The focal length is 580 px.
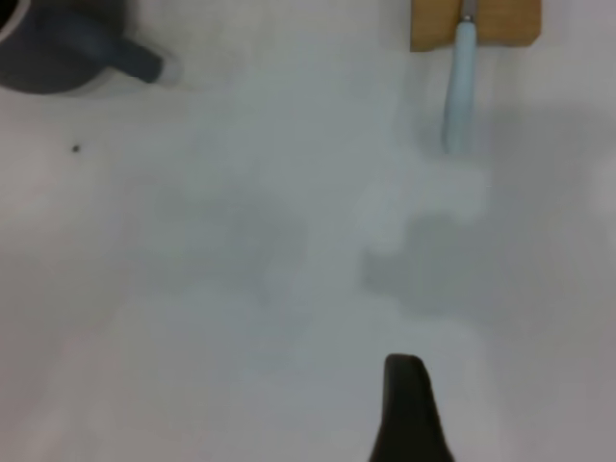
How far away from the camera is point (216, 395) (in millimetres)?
369

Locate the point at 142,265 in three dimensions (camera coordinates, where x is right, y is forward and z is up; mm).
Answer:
(-100, 368, -18)

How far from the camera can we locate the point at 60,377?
0.38 meters

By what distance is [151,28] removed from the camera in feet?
1.16

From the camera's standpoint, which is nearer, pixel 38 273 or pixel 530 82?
pixel 530 82

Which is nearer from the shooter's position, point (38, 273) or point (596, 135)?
point (596, 135)

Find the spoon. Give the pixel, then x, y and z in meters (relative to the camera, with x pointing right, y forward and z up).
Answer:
(460, 86), at (0.080, 0.300, 0.077)

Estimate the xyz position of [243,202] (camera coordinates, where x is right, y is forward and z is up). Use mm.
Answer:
(-36, 356, 20)

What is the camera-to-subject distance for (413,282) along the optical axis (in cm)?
34.5

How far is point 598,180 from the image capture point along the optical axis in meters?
0.33

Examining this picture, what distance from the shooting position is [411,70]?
13.18 inches

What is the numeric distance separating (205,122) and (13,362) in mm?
202

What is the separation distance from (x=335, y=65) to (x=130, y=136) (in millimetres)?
132

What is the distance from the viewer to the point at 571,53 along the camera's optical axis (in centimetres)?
32.3

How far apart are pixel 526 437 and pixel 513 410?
1.7 centimetres

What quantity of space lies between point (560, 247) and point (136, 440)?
0.28 metres

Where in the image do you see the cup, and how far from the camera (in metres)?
[47,58], 0.291 metres

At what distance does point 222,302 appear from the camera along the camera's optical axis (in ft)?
1.19
